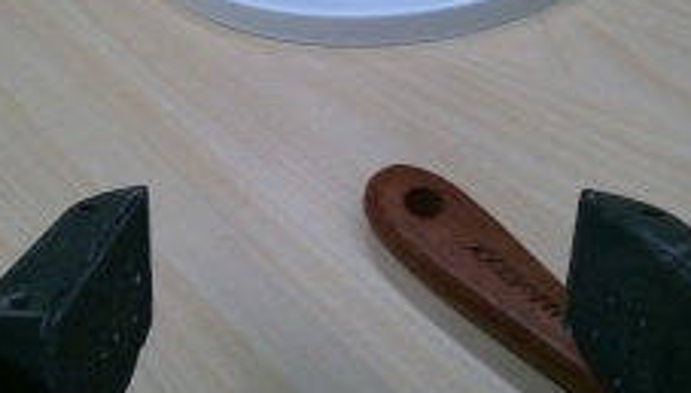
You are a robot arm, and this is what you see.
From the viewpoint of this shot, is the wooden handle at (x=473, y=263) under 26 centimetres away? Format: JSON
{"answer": true}
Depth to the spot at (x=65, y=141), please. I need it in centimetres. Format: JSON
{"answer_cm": 20.6}
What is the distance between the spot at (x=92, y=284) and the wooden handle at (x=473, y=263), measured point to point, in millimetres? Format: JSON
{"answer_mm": 100}
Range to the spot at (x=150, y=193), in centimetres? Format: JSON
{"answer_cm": 19.0}
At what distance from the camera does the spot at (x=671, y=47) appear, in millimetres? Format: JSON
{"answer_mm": 214}
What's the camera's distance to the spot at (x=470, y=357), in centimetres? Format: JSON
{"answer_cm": 15.4}
